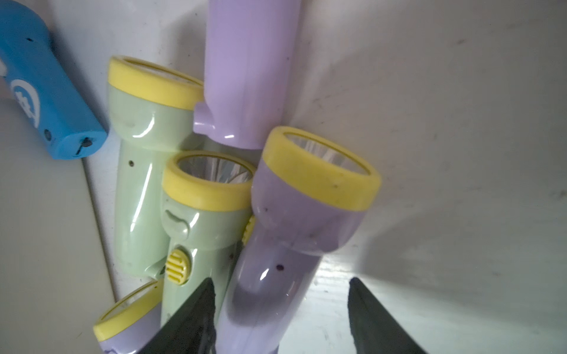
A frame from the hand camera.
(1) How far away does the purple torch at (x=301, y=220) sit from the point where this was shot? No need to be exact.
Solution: 65 mm from the camera.
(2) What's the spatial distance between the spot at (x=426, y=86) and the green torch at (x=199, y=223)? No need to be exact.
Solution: Estimated: 108 mm.
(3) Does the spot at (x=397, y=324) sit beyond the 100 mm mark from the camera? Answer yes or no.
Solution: No.
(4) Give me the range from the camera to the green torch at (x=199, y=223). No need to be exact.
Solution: I'd estimate 84 mm.
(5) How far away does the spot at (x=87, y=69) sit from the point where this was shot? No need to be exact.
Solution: The spot at (x=87, y=69) sits about 159 mm away.
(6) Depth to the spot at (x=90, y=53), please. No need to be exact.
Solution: Looks like 155 mm.
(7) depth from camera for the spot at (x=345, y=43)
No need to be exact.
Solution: Maybe 90 mm.
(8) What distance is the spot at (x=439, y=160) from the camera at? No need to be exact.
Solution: I'd estimate 84 mm.
